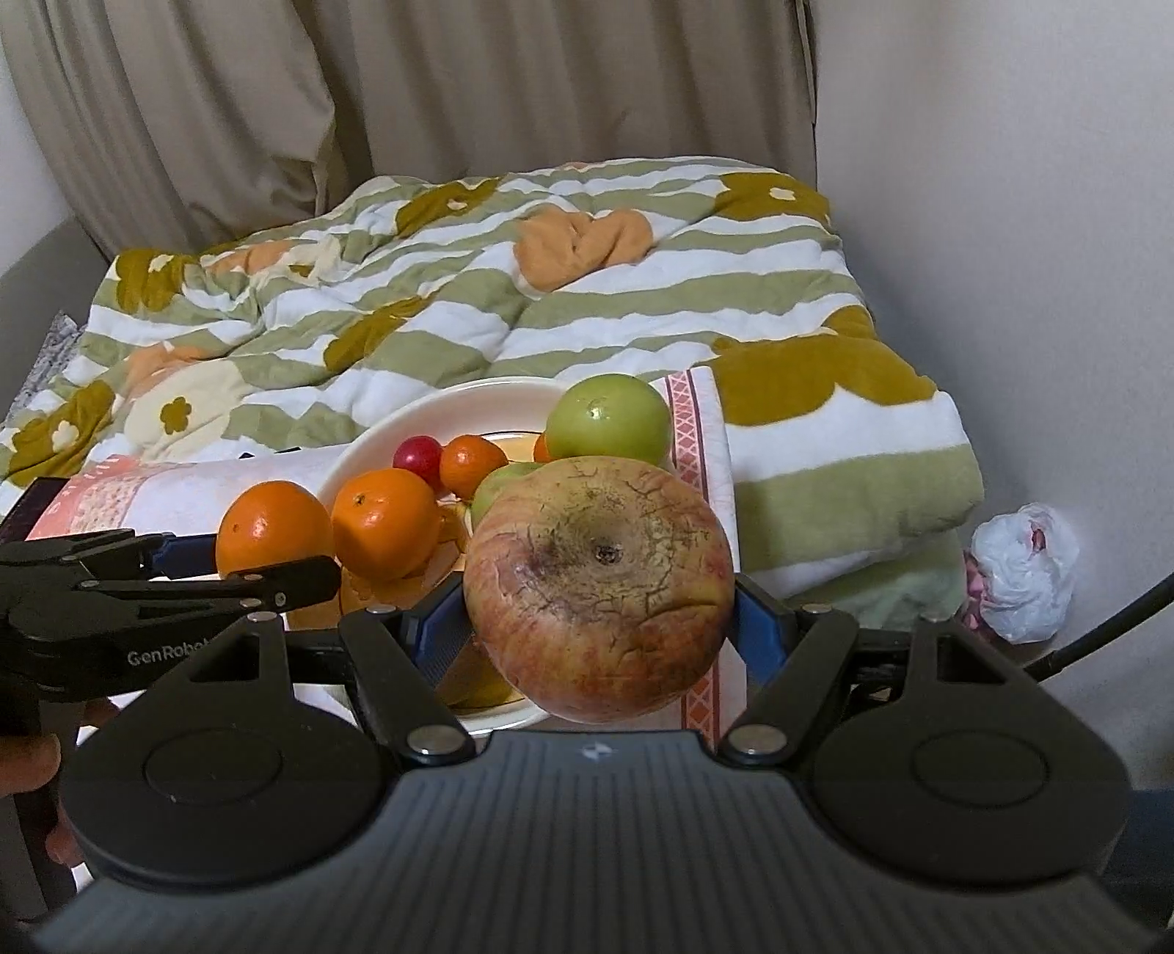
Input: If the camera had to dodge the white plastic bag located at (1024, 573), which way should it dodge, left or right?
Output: left
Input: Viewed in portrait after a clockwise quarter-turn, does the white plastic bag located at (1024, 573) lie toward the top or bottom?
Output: bottom
